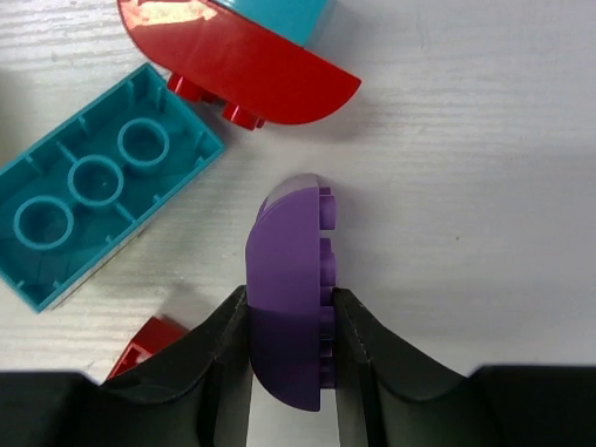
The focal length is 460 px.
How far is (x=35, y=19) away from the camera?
0.139m

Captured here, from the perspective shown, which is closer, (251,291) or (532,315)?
(251,291)

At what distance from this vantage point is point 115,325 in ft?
0.526

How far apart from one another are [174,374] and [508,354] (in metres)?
0.122

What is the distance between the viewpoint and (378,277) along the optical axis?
152 mm

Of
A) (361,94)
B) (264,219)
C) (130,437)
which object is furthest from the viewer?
(361,94)

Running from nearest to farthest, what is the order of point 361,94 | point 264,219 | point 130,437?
point 130,437 < point 264,219 < point 361,94

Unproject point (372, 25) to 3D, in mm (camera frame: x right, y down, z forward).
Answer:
(22, -58, 136)

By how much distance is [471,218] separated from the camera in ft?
0.481

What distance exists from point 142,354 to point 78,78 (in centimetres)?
8.8

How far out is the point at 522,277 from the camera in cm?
15.0

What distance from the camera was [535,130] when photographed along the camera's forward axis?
14.0 centimetres

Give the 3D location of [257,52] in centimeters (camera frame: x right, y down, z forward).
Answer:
(-0.9, -4.0, 10.9)

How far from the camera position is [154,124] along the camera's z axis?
4.81 inches

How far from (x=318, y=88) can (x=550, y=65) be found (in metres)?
0.075

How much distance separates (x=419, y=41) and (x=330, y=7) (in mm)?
34

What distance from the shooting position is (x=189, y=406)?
0.060 metres

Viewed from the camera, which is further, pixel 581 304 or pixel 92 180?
pixel 581 304

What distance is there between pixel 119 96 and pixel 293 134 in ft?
0.168

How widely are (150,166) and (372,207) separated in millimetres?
68

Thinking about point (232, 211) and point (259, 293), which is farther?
point (232, 211)

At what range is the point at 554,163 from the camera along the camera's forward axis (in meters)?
0.142

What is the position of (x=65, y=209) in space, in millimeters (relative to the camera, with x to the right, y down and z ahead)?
(-57, -3, 112)
